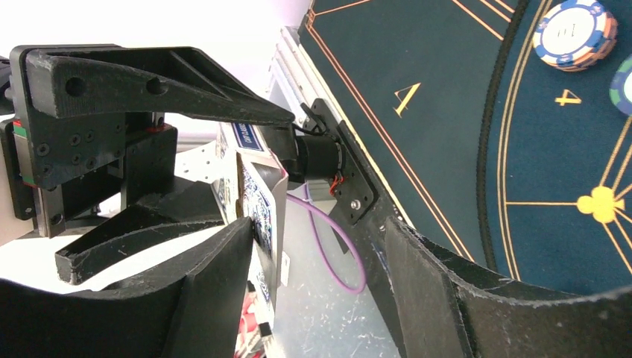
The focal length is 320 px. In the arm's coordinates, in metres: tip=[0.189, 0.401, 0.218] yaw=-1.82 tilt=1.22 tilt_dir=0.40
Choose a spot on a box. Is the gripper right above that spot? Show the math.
Box: at (251, 184)
Spot straight below the gripper: (535, 220)
Error right in the picture ≈ -0.010 m
Error up in the picture ≈ 0.025 m
Picture right, in the arm's axes = (cos(yaw), sin(yaw)) = (cos(-1.82), sin(-1.82)) = (-0.247, -0.969)
Picture up, in the arm's axes = (-sin(yaw), cos(yaw)) = (0.969, -0.247)
Move = error right × picture right + error up × picture up = -0.010 × (-0.247, -0.969) + 0.025 × (0.969, -0.247) = (0.027, 0.004) m
New position = tip + move = (0.189, 0.401) + (0.027, 0.004) = (0.216, 0.405) m
Length of the move = √(0.027² + 0.004²) = 0.027 m
Lined up (within 0.02 m)? 0.027 ≥ 0.02, so no
